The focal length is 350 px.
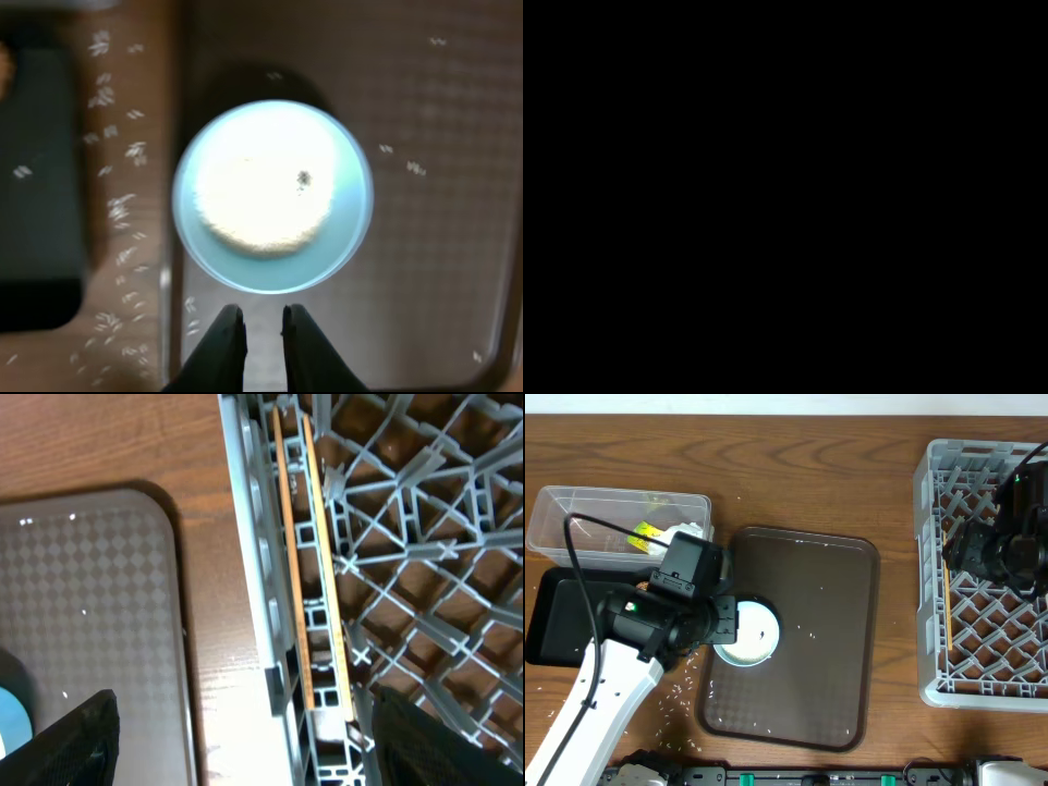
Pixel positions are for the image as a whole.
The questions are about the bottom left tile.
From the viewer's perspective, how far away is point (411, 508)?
26.6 cm

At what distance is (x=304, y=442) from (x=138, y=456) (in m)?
0.152

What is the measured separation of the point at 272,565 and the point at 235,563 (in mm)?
82

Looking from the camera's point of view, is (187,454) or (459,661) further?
(187,454)

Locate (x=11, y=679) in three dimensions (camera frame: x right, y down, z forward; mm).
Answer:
(-264, 94, 360)

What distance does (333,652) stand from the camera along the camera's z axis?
28.3 centimetres

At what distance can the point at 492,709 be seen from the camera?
0.930 ft

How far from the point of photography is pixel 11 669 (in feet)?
1.179

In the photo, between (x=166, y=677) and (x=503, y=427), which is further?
(x=166, y=677)

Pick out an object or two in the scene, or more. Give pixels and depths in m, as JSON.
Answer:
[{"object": "dishwasher rack", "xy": [254, 590], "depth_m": 0.206}]

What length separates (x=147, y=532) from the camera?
12.56 inches

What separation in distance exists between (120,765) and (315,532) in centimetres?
29.4

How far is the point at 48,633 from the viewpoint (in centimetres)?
34.7

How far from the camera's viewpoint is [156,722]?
335mm

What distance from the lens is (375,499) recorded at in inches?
10.84

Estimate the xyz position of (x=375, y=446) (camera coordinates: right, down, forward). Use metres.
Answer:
(0.088, -0.111, 0.276)

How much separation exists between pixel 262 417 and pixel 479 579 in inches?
8.26
